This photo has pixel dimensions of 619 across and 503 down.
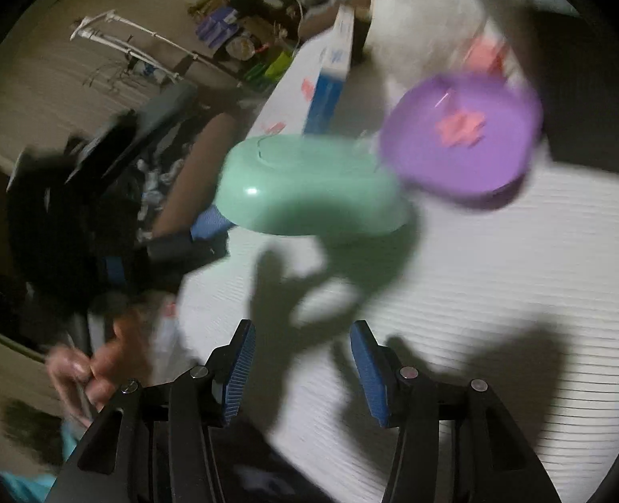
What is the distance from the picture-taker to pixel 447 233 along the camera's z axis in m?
0.144

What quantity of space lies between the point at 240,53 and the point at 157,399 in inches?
79.09

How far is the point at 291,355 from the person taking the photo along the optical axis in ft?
0.633

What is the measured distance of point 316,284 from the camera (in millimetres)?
204

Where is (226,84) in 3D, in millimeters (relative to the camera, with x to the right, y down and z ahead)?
(-496, -1026, 1201)

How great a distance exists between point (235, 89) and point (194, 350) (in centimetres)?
147.1

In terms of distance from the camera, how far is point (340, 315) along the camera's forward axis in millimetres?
177

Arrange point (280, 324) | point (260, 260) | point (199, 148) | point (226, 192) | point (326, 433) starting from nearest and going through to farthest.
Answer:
1. point (226, 192)
2. point (326, 433)
3. point (280, 324)
4. point (260, 260)
5. point (199, 148)

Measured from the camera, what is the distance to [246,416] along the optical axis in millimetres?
196

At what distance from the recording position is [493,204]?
12.6 centimetres

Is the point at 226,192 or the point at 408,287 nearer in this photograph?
the point at 226,192

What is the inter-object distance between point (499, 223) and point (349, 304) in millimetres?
119

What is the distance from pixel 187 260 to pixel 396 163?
175 millimetres

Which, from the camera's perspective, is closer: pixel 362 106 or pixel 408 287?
pixel 408 287

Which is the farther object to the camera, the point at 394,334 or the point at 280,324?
the point at 280,324

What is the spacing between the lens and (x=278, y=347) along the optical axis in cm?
20.6

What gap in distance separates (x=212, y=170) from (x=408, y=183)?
895mm

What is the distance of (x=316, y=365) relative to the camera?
0.172 metres

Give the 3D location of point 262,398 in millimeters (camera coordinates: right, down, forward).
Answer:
(-41, 132, 193)

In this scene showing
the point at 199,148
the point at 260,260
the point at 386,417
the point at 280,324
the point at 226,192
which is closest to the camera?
the point at 386,417

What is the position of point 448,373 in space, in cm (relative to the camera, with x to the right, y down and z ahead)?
(7.9, 6.7, 11.1)

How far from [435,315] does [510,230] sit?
0.236 feet

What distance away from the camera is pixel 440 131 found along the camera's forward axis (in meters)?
0.166
